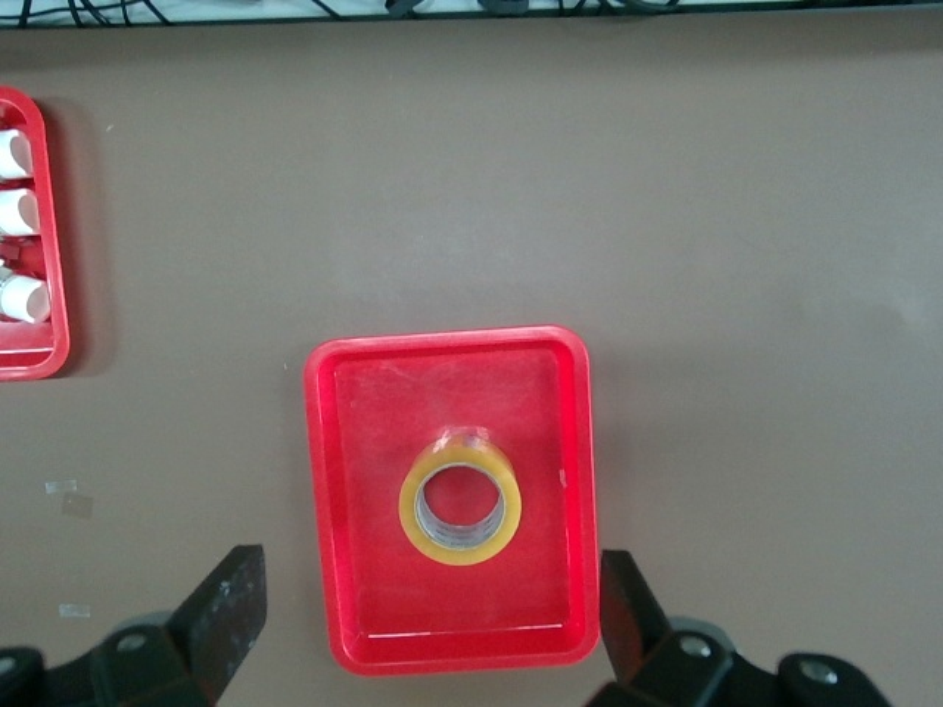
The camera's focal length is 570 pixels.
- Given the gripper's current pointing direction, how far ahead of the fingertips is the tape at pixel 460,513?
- about 395 millimeters
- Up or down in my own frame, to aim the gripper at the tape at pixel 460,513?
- down
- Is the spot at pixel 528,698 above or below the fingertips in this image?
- below
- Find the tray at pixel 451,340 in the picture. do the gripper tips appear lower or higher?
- lower
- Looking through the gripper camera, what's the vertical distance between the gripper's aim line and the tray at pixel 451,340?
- 30 millimeters up
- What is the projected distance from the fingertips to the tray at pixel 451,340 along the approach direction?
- about 379 millimeters
